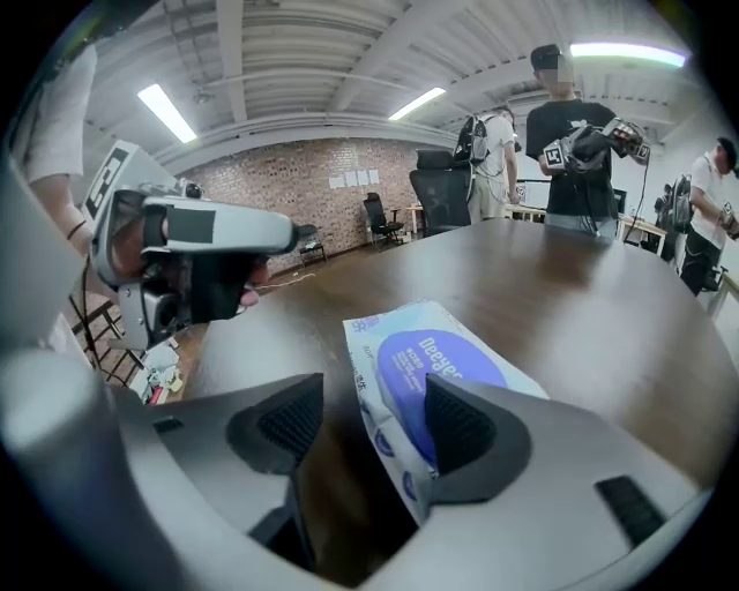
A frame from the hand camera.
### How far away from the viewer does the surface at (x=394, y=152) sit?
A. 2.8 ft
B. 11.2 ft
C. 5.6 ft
B.

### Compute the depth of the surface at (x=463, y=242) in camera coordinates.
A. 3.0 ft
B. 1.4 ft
B.

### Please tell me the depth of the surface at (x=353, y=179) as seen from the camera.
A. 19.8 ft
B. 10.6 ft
B.

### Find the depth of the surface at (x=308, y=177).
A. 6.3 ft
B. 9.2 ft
B.

